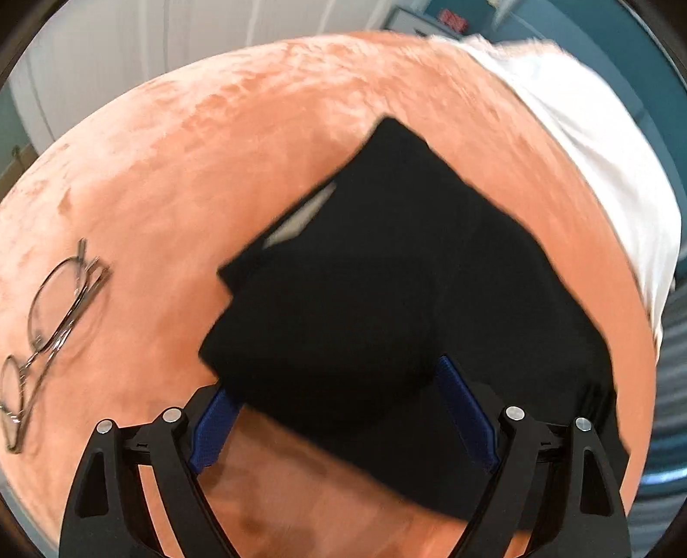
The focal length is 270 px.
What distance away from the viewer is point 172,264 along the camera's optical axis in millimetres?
111

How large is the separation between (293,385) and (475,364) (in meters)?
0.118

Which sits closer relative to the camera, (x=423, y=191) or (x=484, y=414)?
(x=484, y=414)

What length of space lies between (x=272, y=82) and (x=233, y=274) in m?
0.183

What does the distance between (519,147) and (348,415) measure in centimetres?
46.8

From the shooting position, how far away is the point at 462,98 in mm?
322

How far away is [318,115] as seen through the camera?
0.183 metres

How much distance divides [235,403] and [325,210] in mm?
107

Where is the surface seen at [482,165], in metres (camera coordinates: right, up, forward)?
(0.153, 0.128, 0.249)

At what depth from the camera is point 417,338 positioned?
0.128 m

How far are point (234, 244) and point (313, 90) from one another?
0.170m

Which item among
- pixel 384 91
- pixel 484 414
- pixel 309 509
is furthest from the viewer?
pixel 384 91

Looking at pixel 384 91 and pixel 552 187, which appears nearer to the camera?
pixel 384 91

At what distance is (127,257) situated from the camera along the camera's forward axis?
0.103 meters

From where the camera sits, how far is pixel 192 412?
70mm

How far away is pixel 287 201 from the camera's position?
0.479 ft

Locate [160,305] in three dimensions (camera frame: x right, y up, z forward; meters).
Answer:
(-0.085, -0.011, 0.103)

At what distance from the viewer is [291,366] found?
0.104 m

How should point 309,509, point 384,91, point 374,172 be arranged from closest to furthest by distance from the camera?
1. point 309,509
2. point 374,172
3. point 384,91

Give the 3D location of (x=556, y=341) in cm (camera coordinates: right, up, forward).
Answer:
(19.8, -5.6, 18.6)

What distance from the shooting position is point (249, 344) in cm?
10.1

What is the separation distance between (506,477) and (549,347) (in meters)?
0.198

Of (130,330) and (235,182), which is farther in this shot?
(235,182)
